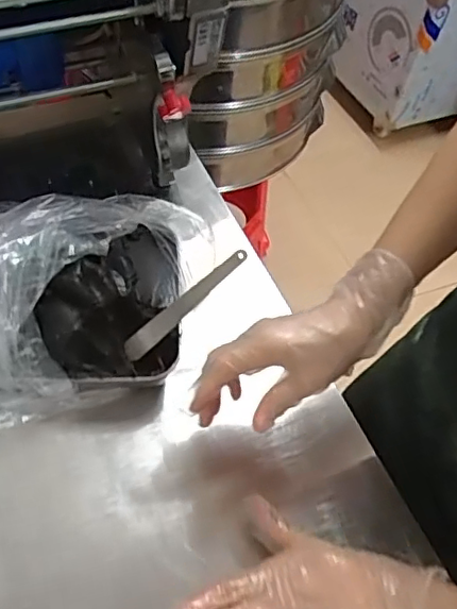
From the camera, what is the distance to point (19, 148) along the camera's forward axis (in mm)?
810

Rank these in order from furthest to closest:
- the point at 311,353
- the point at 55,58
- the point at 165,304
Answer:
the point at 55,58 → the point at 165,304 → the point at 311,353

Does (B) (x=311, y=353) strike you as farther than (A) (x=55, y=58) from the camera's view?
No

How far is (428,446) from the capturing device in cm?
61.9

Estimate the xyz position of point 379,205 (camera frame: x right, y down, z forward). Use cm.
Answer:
(51.0, -35.2, 215.5)

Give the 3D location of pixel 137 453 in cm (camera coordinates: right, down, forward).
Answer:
(-8.7, 13.6, 55.4)

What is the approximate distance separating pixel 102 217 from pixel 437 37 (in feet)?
4.772

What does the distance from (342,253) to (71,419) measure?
5.678ft

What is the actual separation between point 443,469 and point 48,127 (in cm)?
65.6

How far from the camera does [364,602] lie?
1.454ft

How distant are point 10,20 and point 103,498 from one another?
42.9 cm

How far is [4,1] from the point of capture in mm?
491

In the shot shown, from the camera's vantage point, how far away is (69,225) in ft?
1.794

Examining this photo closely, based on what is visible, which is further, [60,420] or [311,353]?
[60,420]

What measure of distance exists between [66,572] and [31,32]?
1.522 ft

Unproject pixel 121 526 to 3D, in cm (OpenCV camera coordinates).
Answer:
(-9.5, 18.9, 51.9)

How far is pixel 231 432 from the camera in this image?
673 mm

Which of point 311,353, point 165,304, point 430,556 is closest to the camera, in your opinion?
point 311,353

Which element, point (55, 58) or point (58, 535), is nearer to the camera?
point (58, 535)

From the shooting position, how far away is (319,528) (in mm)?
536

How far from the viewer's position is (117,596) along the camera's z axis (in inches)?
19.17

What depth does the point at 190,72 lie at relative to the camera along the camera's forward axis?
0.606 meters
